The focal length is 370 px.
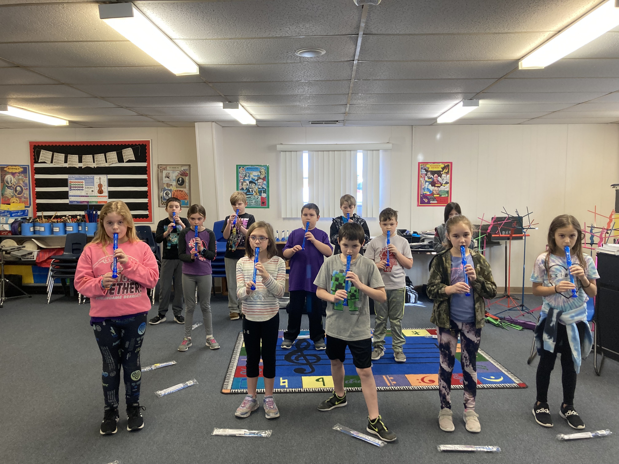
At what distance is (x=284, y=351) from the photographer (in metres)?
3.48

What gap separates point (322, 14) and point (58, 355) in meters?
3.65

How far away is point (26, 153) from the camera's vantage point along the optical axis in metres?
5.92

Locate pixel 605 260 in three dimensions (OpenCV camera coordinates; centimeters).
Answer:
(248, 24, 313)

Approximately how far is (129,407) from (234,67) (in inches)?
103

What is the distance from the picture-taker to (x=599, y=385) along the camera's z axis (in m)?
2.84

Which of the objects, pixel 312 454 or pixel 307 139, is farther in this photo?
pixel 307 139

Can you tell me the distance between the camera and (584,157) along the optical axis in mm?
5609

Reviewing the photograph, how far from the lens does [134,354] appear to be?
2.28 meters

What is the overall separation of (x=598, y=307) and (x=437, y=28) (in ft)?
8.68

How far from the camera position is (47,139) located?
592 centimetres

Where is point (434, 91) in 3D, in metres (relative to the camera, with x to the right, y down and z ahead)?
(1.28, -1.44, 3.82)

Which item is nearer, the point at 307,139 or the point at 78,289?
the point at 78,289

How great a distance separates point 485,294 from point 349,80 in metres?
2.27

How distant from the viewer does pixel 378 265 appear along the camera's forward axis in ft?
10.3

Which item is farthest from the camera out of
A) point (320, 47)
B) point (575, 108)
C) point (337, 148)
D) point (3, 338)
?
point (337, 148)

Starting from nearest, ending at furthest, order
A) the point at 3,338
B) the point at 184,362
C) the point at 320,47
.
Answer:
1. the point at 320,47
2. the point at 184,362
3. the point at 3,338

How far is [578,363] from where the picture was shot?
224 centimetres

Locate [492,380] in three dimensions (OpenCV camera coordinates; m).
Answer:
(1.42, 1.15, 2.90)

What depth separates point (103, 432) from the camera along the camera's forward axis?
2242 millimetres

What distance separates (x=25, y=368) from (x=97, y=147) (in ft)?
12.5

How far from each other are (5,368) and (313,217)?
2.93 metres

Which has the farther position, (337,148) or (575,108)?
(337,148)
